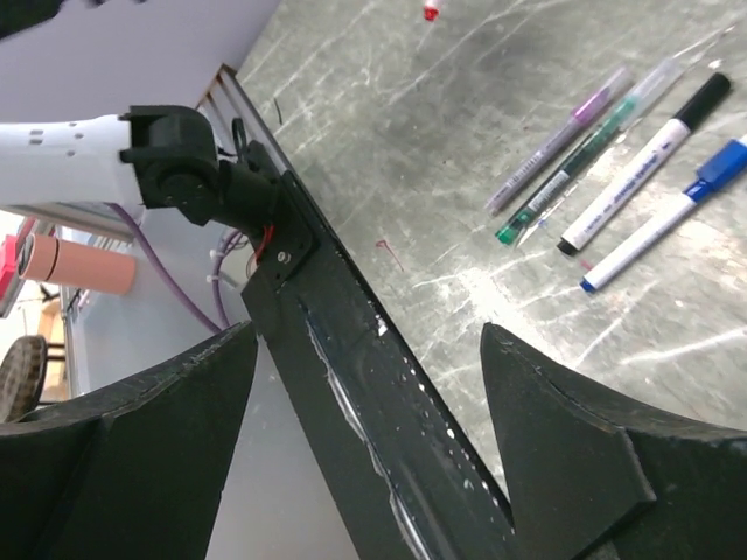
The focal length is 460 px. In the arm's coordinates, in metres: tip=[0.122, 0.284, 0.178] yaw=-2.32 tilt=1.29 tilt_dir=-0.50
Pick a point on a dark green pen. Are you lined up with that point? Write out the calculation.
Dark green pen: at (559, 180)
Going straight down, the gripper lands at: (561, 377)
Gap right in the picture ≈ 0.018 m
Gap up in the picture ≈ 0.120 m
Picture right, in the arm's axes = (cos(yaw), sin(yaw)) = (cos(-2.32), sin(-2.32)) = (-0.681, -0.732)
Picture up, in the arm's axes = (-sin(yaw), cos(yaw)) = (0.732, -0.681)
Move = gap right × picture right + gap up × picture up = 0.018 × (-0.681, -0.732) + 0.120 × (0.732, -0.681) = (0.076, -0.095) m
Goal = tip + move = (0.122, 0.284) + (0.076, -0.095) = (0.198, 0.189) m
Distance to move = √(0.076² + (-0.095)²) = 0.122 m
Lined up (within 0.02 m)? 0.122 ≥ 0.02, so no
